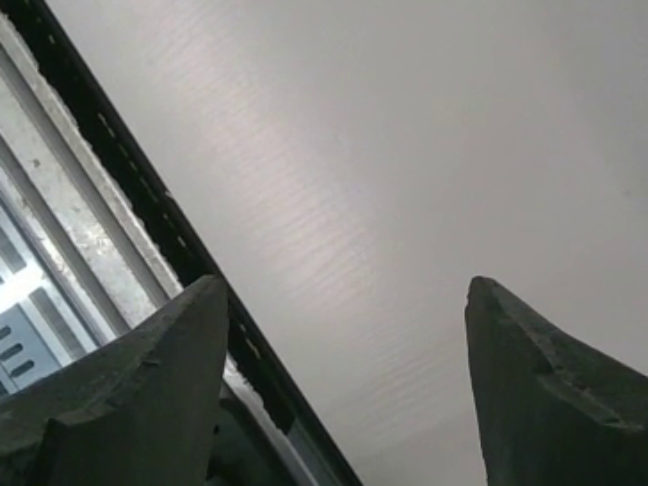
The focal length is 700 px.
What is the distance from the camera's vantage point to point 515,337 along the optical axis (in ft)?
0.351

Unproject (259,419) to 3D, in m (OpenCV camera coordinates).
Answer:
(-0.033, 0.091, 0.365)

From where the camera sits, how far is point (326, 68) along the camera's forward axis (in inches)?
12.12

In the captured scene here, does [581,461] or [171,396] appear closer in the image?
[581,461]

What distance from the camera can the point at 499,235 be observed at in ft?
1.016

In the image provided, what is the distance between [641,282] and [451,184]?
0.094 m

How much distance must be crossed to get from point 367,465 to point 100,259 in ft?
0.563

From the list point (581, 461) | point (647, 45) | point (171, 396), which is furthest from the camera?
point (647, 45)

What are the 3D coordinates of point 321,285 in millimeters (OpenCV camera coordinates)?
(-1, 20, 337)

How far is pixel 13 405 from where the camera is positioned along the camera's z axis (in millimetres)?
85

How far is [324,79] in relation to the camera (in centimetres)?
30.9

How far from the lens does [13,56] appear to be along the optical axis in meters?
0.342

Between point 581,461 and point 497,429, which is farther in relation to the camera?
point 497,429

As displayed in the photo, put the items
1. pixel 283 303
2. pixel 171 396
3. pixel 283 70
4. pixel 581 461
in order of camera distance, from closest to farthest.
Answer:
pixel 581 461
pixel 171 396
pixel 283 70
pixel 283 303

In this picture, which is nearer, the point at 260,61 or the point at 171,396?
the point at 171,396

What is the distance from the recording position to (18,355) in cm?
38.5

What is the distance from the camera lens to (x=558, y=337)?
0.107 meters

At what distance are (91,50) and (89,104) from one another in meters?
0.030

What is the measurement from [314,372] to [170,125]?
0.459 ft

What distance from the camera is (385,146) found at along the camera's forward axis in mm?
311

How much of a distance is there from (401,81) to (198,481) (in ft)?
0.714

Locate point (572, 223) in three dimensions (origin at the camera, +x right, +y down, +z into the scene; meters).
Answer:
(0.109, -0.009, 0.300)

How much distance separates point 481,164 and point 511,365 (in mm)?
206
